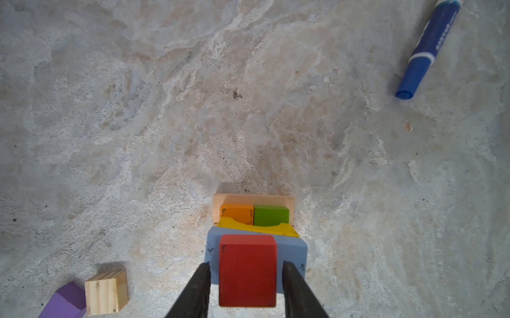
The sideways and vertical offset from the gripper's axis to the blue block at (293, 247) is 2.9 cm right and 0.2 cm up.
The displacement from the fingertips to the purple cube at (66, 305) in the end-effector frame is 16.4 cm left, 9.0 cm down and 3.5 cm forward.
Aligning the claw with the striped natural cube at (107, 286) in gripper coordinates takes 12.6 cm left and 7.6 cm down.
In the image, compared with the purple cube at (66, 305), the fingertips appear higher.
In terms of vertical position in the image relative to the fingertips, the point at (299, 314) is further down.
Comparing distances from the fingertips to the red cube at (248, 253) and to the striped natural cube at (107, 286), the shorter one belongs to the red cube.
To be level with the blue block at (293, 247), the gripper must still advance 1.3 cm.
